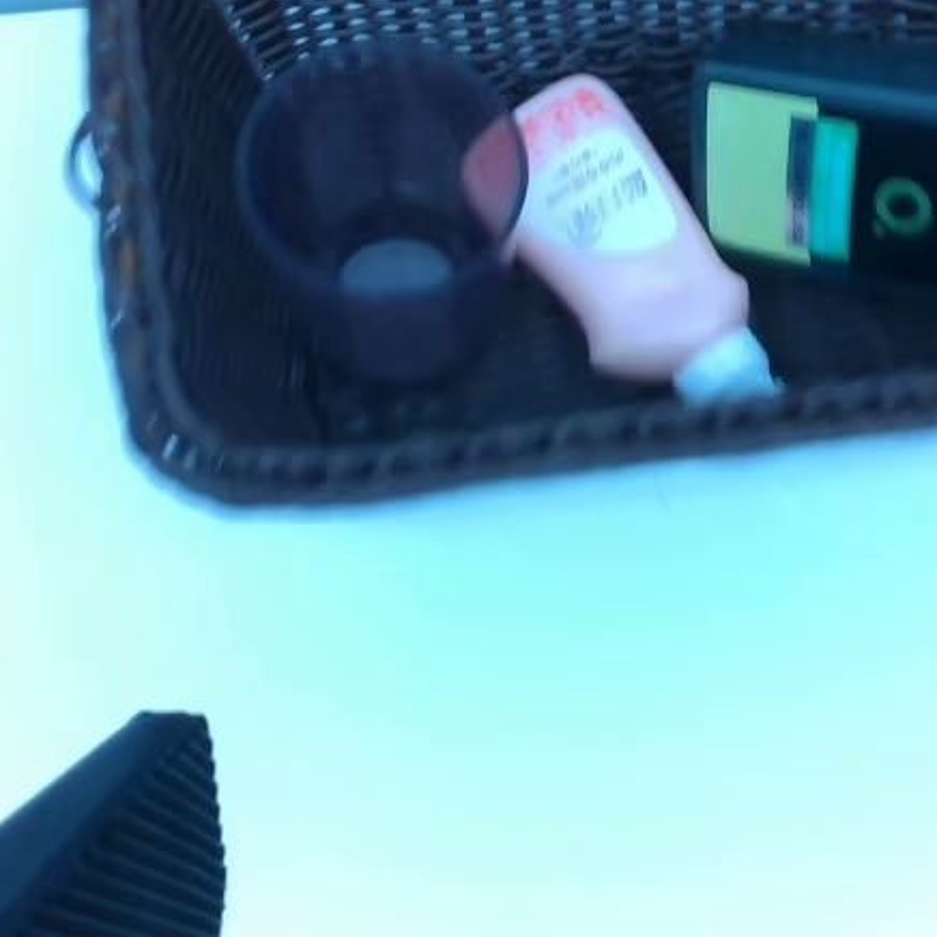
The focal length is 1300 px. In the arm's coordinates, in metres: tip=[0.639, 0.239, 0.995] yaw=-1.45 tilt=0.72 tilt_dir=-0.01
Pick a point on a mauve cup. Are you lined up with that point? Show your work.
Mauve cup: at (370, 228)
Going straight down, the gripper lands at: (490, 816)
Error right in the image ≈ -0.039 m
Error up in the image ≈ 0.175 m
Image right, in the arm's axes = (cos(yaw), sin(yaw)) = (cos(-1.45), sin(-1.45)) = (0.121, -0.993)
Image up, in the arm's axes = (-sin(yaw), cos(yaw)) = (0.993, 0.121)
Move = error right × image right + error up × image up = -0.039 × (0.121, -0.993) + 0.175 × (0.993, 0.121) = (0.169, 0.060) m
Target = tip + move = (0.639, 0.239) + (0.169, 0.060) = (0.808, 0.299) m
Distance to move = √(0.169² + 0.060²) = 0.179 m
Lined up (within 0.02 m)? 0.179 ≥ 0.02, so no
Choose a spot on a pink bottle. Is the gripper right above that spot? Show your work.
Pink bottle: at (622, 252)
Going straight down, the gripper lands at: (490, 816)
Error right in the image ≈ 0.033 m
Error up in the image ≈ 0.151 m
Image right, in the arm's axes = (cos(yaw), sin(yaw)) = (cos(-1.45), sin(-1.45)) = (0.121, -0.993)
Image up, in the arm's axes = (-sin(yaw), cos(yaw)) = (0.993, 0.121)
Move = error right × image right + error up × image up = 0.033 × (0.121, -0.993) + 0.151 × (0.993, 0.121) = (0.154, -0.014) m
Target = tip + move = (0.639, 0.239) + (0.154, -0.014) = (0.793, 0.225) m
Distance to move = √(0.154² + (-0.014)²) = 0.155 m
Lined up (within 0.02 m)? 0.155 ≥ 0.02, so no
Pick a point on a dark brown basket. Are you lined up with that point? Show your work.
Dark brown basket: at (589, 433)
Going straight down, the gripper lands at: (490, 816)
Error right in the image ≈ 0.018 m
Error up in the image ≈ 0.084 m
Image right, in the arm's axes = (cos(yaw), sin(yaw)) = (cos(-1.45), sin(-1.45)) = (0.121, -0.993)
Image up, in the arm's axes = (-sin(yaw), cos(yaw)) = (0.993, 0.121)
Move = error right × image right + error up × image up = 0.018 × (0.121, -0.993) + 0.084 × (0.993, 0.121) = (0.086, -0.008) m
Target = tip + move = (0.639, 0.239) + (0.086, -0.008) = (0.725, 0.231) m
Distance to move = √(0.086² + (-0.008)²) = 0.086 m
Lined up (within 0.02 m)? 0.086 ≥ 0.02, so no
